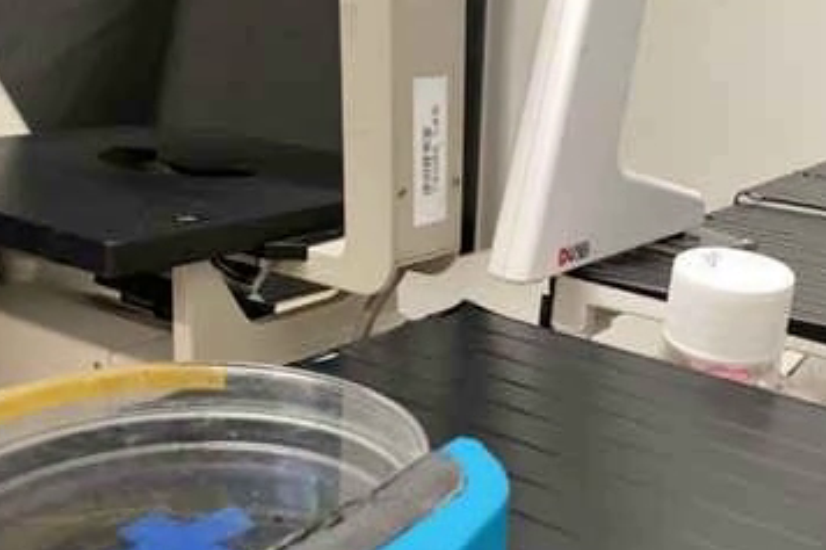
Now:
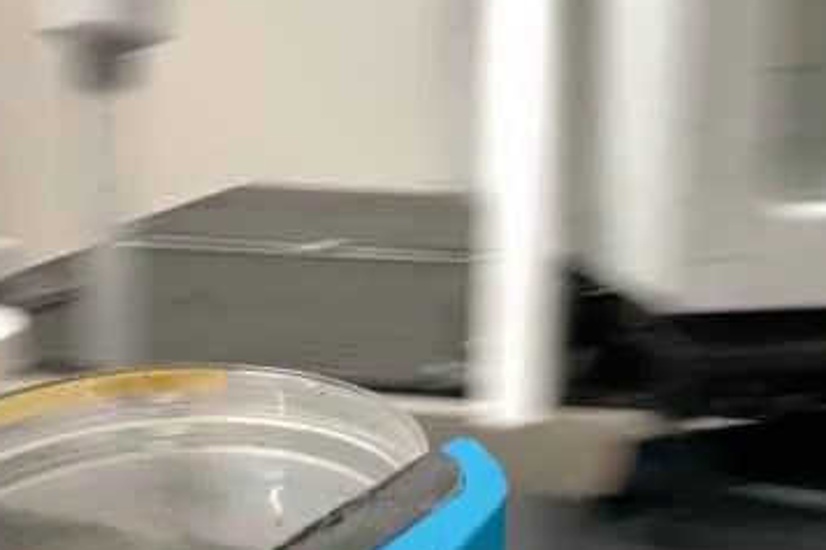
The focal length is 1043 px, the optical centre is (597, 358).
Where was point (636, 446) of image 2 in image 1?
out of view
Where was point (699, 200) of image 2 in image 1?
out of view
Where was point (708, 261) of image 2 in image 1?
out of view
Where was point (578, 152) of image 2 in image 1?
out of view
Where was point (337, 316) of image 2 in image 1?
out of view
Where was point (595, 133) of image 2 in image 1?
out of view
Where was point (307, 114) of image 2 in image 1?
out of view
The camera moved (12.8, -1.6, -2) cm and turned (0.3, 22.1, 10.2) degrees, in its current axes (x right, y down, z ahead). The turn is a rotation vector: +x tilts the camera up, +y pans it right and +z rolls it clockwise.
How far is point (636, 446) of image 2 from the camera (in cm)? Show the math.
Same point in image 1: out of view, so can't triangulate
Depth ≈ 35.0 cm
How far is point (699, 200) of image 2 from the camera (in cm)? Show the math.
Same point in image 1: out of view, so can't triangulate
Depth ≈ 31.5 cm
